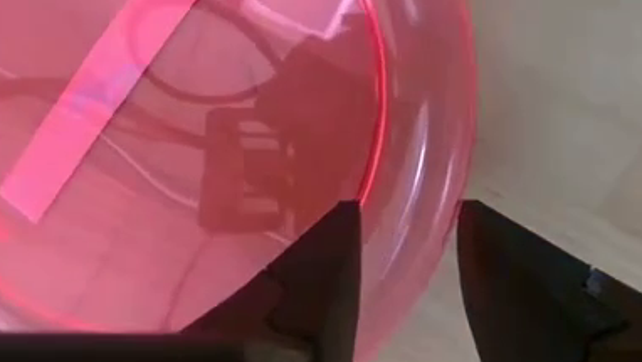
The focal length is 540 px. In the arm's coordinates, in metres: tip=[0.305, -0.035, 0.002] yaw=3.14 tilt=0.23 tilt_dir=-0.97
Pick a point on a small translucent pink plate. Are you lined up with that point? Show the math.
Small translucent pink plate: at (118, 74)
Where the gripper would land: (407, 211)
Offset right in the image: about -0.062 m
Offset up in the image: about 0.028 m
Image right, in the arm's axes = (cos(yaw), sin(yaw)) = (cos(3.14), sin(3.14)) = (-1.000, 0.002)
Image up, in the arm's axes = (-sin(yaw), cos(yaw)) = (-0.002, -1.000)
Move = offset right * image right + offset up * image up = -0.062 * (-1.000, 0.002) + 0.028 * (-0.002, -1.000) = (0.062, -0.028) m
Goal = tip + move = (0.305, -0.035) + (0.062, -0.028) = (0.367, -0.063) m
Length of the move = sqrt(0.062^2 + (-0.028)^2) = 0.068 m
Lined up (within 0.02 m)? 0.068 >= 0.02, so no
